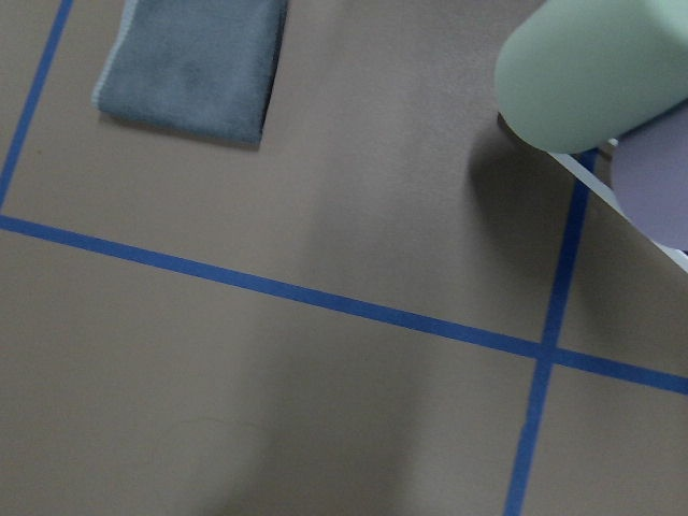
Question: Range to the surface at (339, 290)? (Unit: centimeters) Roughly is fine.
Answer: 33 centimeters

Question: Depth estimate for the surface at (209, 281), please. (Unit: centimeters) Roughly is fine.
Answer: 34 centimeters

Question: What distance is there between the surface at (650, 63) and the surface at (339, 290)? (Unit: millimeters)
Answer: 208 millimeters

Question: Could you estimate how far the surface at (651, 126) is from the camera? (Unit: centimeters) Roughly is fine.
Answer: 23 centimeters

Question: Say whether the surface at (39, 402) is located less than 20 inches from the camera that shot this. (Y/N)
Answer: Y

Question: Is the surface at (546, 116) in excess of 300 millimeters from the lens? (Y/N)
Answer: N

